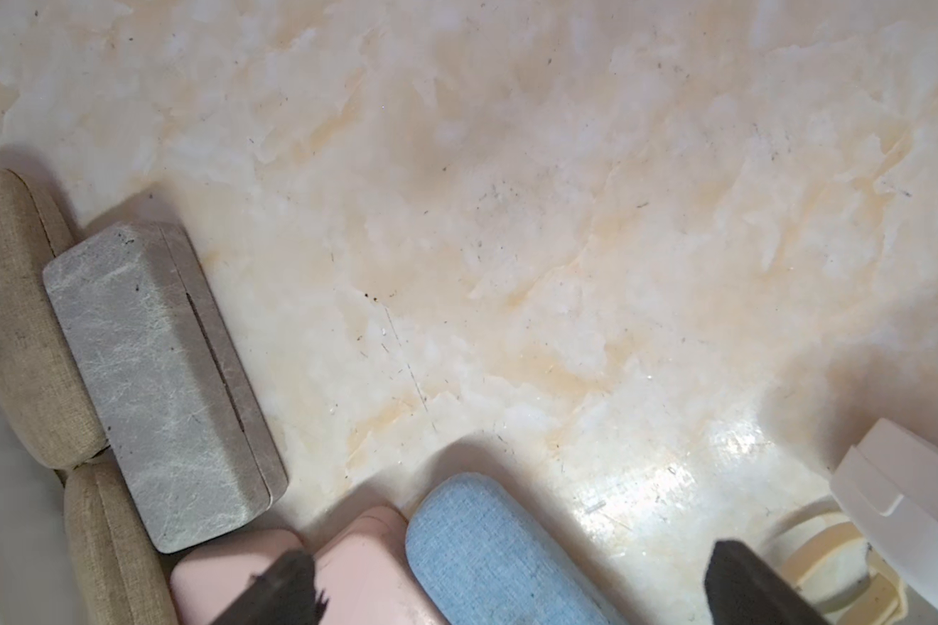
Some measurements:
How long is the grey fabric case at (169, 389) in reality? In inches, please.
Answer: 6.4
How much distance separates the camera from the grey fabric case at (169, 389)? In inches, please.
Answer: 10.0
